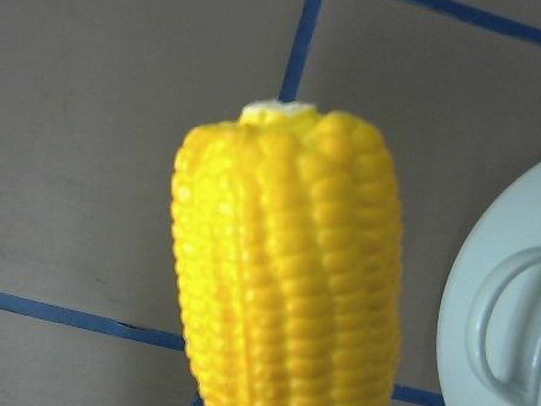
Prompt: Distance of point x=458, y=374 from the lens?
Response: 30.8 cm

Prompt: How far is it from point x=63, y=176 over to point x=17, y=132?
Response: 3.6 cm

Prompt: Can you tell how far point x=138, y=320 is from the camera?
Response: 33.8 cm

